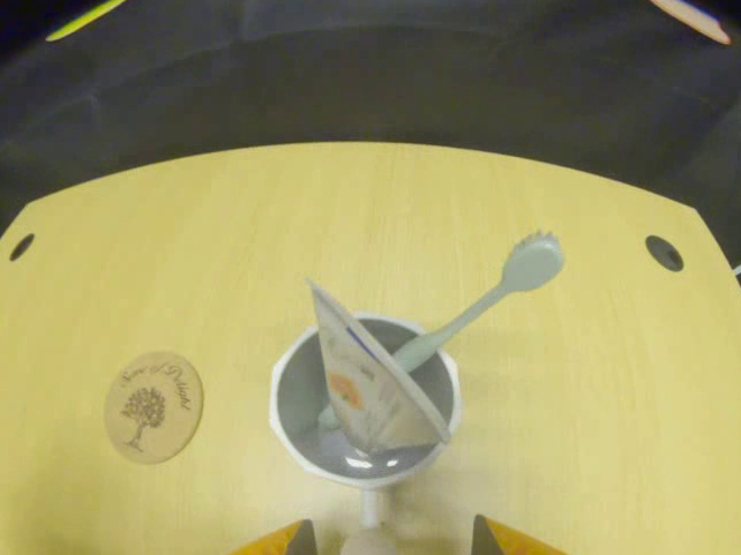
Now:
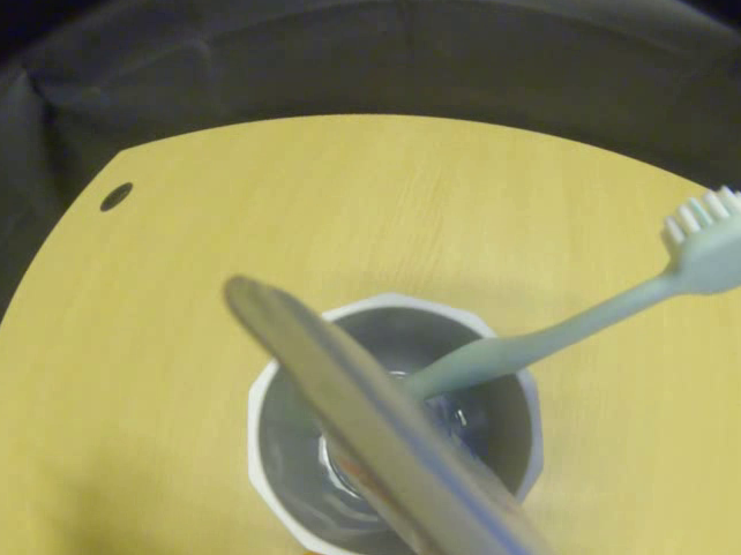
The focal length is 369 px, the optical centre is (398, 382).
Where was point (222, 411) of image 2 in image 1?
[92, 404]
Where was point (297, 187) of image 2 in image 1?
[154, 224]
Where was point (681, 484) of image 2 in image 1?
[498, 431]
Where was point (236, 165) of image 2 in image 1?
[115, 211]
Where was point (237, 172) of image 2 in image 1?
[115, 217]
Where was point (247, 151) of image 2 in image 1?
[125, 197]
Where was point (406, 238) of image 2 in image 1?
[226, 252]
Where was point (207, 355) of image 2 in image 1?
[83, 364]
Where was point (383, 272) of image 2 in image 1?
[205, 282]
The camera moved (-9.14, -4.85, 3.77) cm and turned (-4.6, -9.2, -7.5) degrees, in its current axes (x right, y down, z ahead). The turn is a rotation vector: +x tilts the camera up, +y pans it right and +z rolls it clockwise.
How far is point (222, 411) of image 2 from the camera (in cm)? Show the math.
Match in image 1: (92, 404)
Lens distortion: too large to triangulate
Estimated depth ≈ 21.4 cm
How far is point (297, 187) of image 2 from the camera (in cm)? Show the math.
Match in image 1: (154, 224)
Lens distortion: too large to triangulate
Estimated depth ≈ 27.0 cm
